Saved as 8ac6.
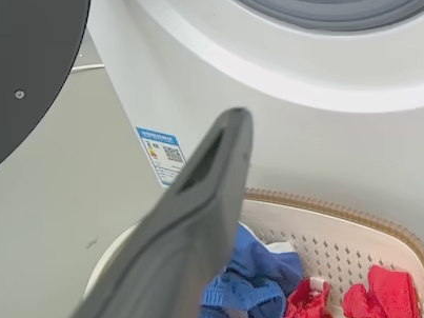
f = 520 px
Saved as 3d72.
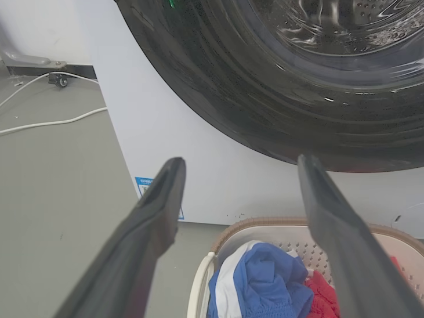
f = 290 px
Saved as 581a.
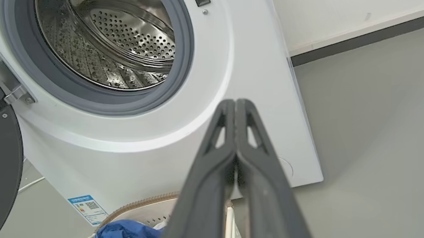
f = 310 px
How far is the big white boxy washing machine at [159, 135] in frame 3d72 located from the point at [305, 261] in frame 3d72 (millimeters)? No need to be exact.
~297 mm
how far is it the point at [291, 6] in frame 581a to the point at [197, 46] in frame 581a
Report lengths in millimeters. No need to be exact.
~641 mm
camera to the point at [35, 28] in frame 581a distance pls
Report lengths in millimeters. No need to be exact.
~595 mm
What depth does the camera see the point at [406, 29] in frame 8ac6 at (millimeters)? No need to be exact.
~424 mm
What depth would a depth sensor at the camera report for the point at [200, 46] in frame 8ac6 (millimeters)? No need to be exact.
~572 mm
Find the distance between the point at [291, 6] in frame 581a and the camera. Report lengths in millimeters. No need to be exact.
~1023 mm
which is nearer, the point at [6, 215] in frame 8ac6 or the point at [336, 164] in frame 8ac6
the point at [336, 164] in frame 8ac6
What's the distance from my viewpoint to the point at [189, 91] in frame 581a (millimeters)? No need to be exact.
~583 mm
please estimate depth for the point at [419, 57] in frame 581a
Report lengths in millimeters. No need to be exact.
~900 mm
